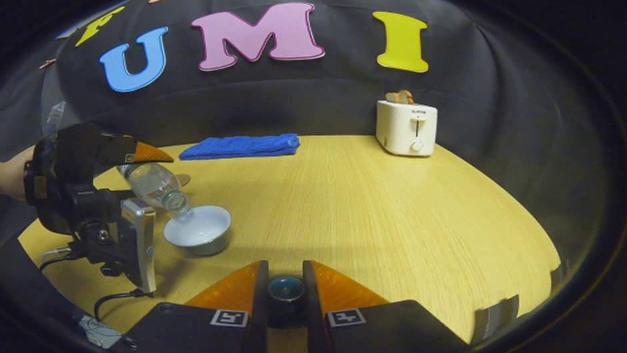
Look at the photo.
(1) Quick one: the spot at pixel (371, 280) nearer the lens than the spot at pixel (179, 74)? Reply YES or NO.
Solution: YES
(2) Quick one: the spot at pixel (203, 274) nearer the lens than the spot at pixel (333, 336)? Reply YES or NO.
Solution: NO
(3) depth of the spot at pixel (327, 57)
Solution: around 53.6 centimeters
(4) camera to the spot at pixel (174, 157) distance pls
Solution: around 58.1 centimeters
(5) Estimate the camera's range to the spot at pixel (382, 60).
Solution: around 53.4 centimeters
